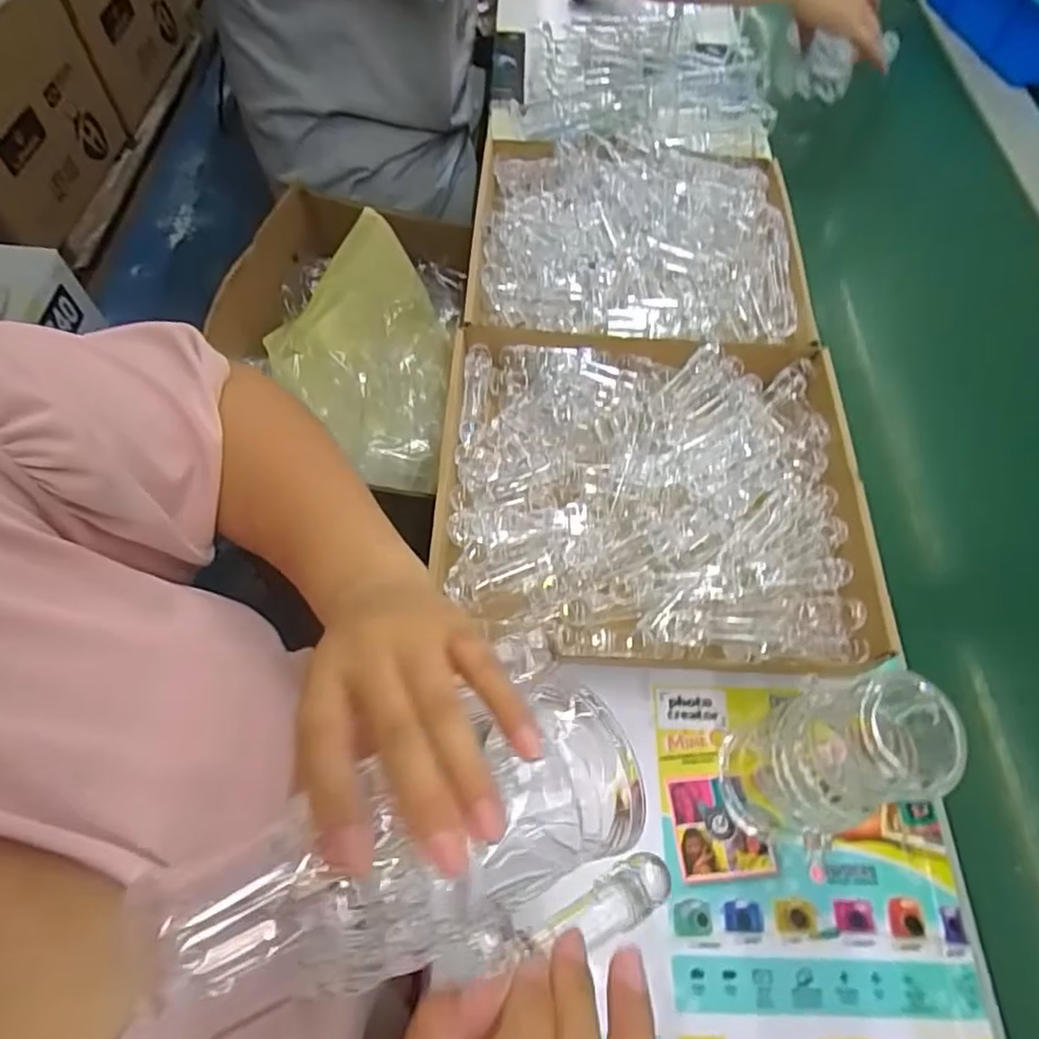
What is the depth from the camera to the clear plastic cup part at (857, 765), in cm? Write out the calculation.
Opposite edges: (723, 799), (957, 711)
Real size across the view ≈ 13.9 cm
Size in pixels = √((957 − 723)² + (799 − 711)²) = 250 px
Focal length ≈ 650 px
Depth = focal length × real size ÷ size in pixels = 650 × 13.9 ÷ 250 = 36.1 cm
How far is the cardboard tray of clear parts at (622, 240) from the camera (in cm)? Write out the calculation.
Opposite edges: (479, 254), (802, 275)
Real size across the view ≈ 30.6 cm
Size in pixels = √((802 − 479)² + (275 − 254)²) = 324 px
Depth = focal length × real size ÷ size in pixels = 650 × 30.6 ÷ 324 = 61.4 cm
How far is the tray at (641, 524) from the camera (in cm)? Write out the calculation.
Opposite edges: (444, 503), (867, 506)
Real size across the view ≈ 32.3 cm
Size in pixels = √((867 − 444)² + (506 − 503)²) = 423 px
Depth = focal length × real size ÷ size in pixels = 650 × 32.3 ÷ 423 = 49.6 cm
